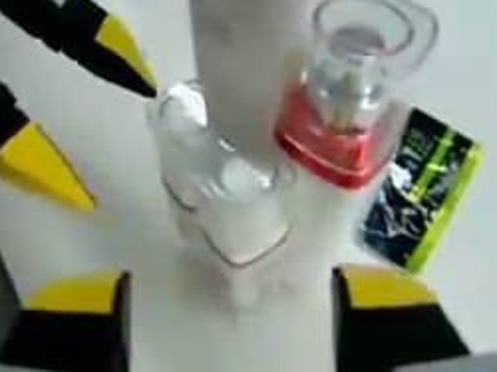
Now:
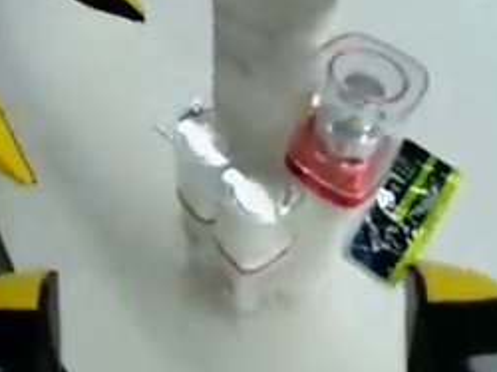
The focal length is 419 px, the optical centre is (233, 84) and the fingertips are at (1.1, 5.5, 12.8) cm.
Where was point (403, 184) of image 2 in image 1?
[420, 161]
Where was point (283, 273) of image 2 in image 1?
[281, 264]
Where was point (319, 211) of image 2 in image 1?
[316, 193]
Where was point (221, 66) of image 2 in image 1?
[201, 32]
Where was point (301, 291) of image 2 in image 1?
[304, 282]
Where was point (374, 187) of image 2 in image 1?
[382, 163]
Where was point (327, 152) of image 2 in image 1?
[322, 122]
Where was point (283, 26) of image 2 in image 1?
out of view
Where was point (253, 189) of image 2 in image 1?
[240, 172]
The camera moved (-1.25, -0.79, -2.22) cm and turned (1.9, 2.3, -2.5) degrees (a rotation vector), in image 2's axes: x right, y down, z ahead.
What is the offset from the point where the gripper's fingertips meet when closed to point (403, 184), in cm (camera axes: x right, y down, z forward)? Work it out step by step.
Same point in image 1: (420, 161)
Lens distortion: too large to triangulate
Depth ~ 28.8 cm
Right of the camera ~ 12.6 cm
Down from the camera ~ 7.5 cm
From the fingertips = (right, down, depth) - fingertips = (12.6, 7.5, 28.8) - (1.1, 5.5, 12.8) = (11.5, 2.0, 16.0) cm
Between the fingers? no
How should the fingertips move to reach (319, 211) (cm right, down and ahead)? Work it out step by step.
Same point in image 1: (316, 193)
Lens distortion: small
Corrected for the turn = (316, 193) rotated by (-1.9, -2.3, 2.5) degrees = (294, 210)
Parallax in x = 294 - 319 = -25 px
Pixels from centre = 294 - 233 = 61 px
Depth = (focal length * move right - pixels from centre * move ahead) / parallax = (419 * (-1.25) - 61 * (-2.22)) / (-25) = (-523.75 - (-135.42)) / (-25) = -388.33 / (-25) = 15.5 cm
Right of the camera ~ 3.3 cm
Down from the camera ~ 5.0 cm
From the fingertips = (right, down, depth) - fingertips = (3.3, 5.0, 15.5) - (1.1, 5.5, 12.8) = (2.2, -0.5, 2.7) cm
Between the fingers? no
